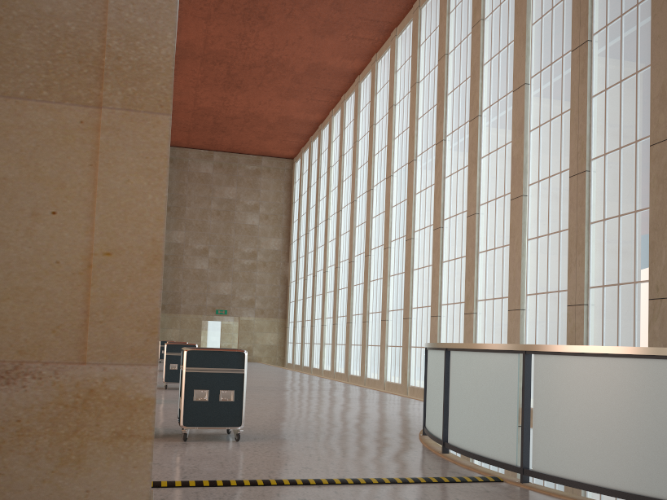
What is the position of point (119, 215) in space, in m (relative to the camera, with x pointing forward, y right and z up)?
(5.89, -1.72, 0.27)

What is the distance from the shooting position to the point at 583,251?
18584mm

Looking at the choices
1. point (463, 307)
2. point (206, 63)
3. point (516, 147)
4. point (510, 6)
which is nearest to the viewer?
point (516, 147)

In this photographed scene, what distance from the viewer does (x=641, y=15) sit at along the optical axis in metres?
17.4

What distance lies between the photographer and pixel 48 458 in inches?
218

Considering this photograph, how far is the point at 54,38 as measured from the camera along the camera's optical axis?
597 centimetres

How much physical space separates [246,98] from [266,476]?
40.8 metres

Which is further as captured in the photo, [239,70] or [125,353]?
[239,70]

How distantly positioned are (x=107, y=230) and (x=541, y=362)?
18.0 ft

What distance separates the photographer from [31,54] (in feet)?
19.4

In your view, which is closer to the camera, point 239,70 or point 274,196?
point 239,70

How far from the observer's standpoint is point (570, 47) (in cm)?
2036

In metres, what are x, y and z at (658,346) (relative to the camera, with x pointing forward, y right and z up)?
(15.44, 7.10, -2.10)

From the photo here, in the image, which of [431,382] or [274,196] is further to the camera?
[274,196]

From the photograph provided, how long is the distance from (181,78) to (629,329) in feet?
113

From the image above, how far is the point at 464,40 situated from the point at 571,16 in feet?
25.3

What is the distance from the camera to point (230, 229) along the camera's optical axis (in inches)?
2376

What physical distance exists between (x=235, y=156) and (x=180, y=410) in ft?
165

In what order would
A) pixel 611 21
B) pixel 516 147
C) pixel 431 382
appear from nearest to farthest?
pixel 431 382 → pixel 611 21 → pixel 516 147

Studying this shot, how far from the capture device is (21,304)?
18.6 feet

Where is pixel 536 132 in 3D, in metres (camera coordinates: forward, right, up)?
(21.85, 6.12, 3.54)

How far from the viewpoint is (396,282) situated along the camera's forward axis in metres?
33.6

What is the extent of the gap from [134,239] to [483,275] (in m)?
19.9
